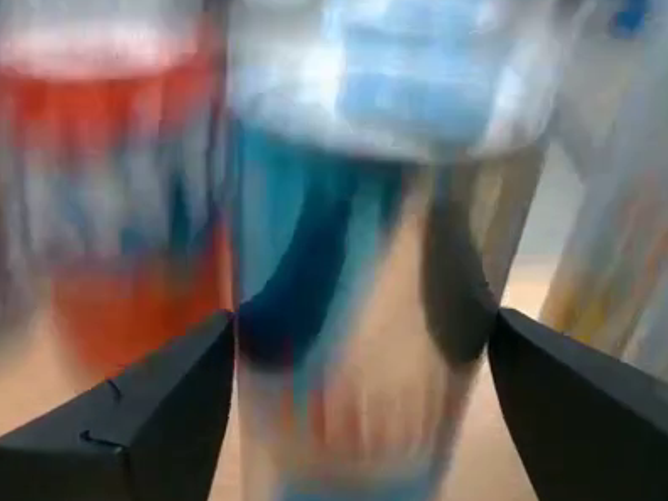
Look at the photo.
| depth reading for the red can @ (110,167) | 14 cm |
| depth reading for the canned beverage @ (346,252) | 8 cm |
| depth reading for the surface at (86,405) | 7 cm |
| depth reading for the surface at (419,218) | 8 cm |
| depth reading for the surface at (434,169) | 8 cm |
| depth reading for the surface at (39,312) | 21 cm |
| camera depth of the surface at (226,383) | 10 cm |
